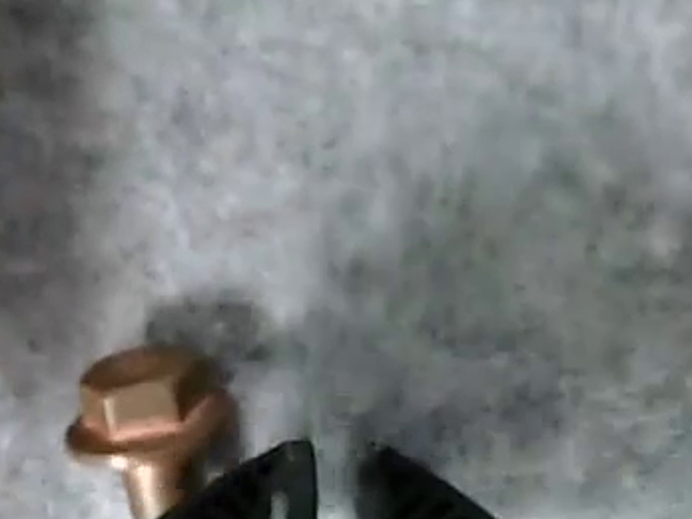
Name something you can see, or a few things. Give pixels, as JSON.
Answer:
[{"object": "copper bolt", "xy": [150, 418]}]

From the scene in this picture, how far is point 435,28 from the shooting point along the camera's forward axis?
4.08 inches

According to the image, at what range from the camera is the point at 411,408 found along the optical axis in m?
0.121

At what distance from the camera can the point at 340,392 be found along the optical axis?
4.81 inches

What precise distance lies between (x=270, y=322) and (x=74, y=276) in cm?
2.8

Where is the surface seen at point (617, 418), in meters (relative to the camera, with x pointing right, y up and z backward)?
(0.035, -0.020, -0.114)

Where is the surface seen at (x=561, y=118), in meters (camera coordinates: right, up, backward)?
(0.025, 0.016, -0.103)

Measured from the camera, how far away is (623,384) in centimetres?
11.2

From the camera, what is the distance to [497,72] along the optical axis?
10.3cm

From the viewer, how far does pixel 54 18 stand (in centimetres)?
11.4

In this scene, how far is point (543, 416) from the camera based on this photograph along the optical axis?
0.382ft

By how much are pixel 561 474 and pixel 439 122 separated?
49 mm

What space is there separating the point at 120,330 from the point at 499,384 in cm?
5.3

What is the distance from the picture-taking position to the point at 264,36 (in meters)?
0.109

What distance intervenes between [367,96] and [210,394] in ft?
0.146
